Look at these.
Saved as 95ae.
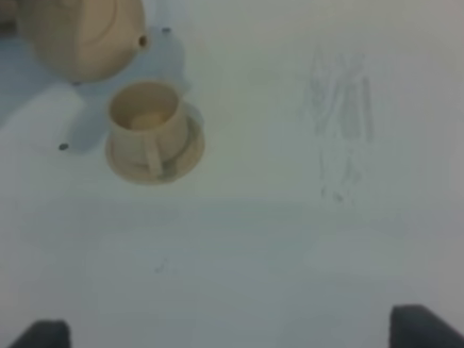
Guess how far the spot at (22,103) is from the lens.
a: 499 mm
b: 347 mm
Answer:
a
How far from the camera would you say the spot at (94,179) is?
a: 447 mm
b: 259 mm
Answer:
a
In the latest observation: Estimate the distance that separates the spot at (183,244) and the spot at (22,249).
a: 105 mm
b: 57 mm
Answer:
a
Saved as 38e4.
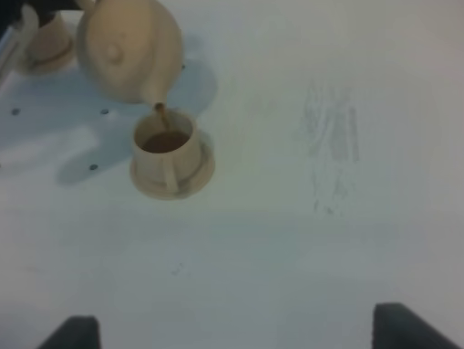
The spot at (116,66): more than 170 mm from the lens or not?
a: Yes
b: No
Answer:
a
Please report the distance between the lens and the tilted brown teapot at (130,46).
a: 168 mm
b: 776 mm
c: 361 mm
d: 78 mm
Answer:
c
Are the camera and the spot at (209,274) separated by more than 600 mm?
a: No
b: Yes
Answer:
a
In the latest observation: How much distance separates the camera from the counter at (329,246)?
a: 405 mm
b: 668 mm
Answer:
a
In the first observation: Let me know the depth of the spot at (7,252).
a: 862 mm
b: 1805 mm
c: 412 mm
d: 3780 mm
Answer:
c
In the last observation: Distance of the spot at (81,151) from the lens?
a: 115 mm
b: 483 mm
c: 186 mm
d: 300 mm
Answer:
b
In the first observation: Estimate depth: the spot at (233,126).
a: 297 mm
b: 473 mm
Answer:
b
